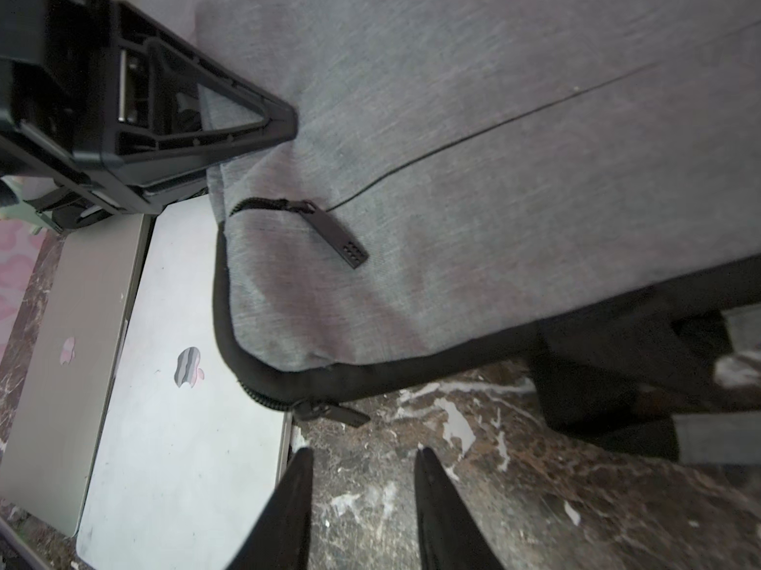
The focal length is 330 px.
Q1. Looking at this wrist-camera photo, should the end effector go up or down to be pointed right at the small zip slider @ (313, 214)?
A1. Up

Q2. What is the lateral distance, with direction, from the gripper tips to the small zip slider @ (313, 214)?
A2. Left: 2.1 centimeters

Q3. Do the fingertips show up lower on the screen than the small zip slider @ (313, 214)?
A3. Yes

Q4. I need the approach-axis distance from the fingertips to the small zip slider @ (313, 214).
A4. Roughly 7.0 centimeters

